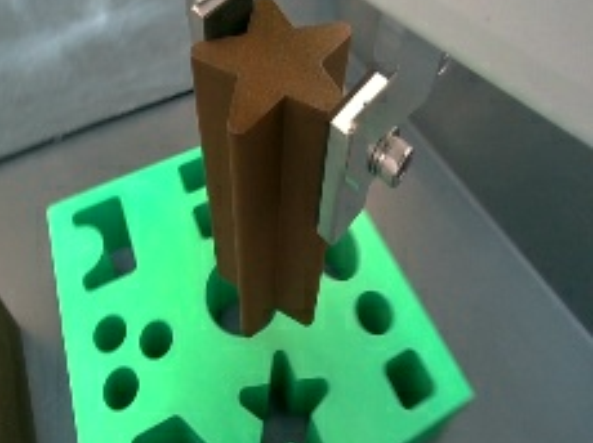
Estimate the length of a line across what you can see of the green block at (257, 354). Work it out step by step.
Actual span ≈ 24.0 cm
Endpoints: (69, 381), (434, 329)
Span in pixels = sqrt((434 - 69)^2 + (381 - 329)^2) = 369 px
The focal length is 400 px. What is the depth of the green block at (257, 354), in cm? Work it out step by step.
Distance = focal length * actual span / span in pixels = 400 * 24.0 / 369 = 26.0 cm
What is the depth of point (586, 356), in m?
0.317
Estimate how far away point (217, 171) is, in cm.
15.9
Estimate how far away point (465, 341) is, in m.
0.322
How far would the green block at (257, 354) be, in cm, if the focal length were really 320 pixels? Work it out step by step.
Distance = focal length * actual span / span in pixels = 320 * 24.0 / 369 = 20.8 cm
